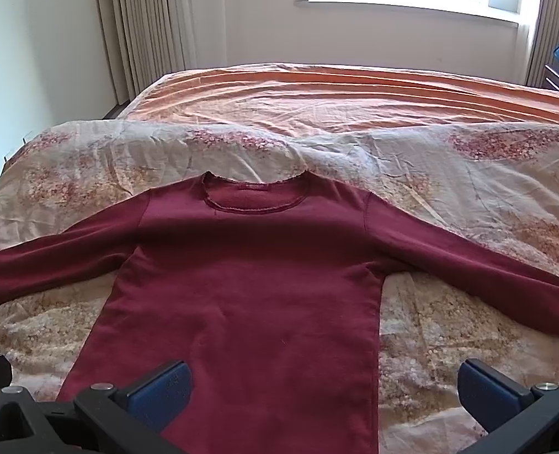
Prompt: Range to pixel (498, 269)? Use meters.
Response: 0.51m

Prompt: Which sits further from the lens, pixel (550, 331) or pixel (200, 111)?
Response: Pixel (200, 111)

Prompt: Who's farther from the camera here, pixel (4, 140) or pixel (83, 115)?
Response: Pixel (83, 115)

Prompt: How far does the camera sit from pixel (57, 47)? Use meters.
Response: 1.89m

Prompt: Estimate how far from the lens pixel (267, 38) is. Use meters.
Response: 2.46m

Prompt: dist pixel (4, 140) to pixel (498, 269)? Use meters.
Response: 1.94m

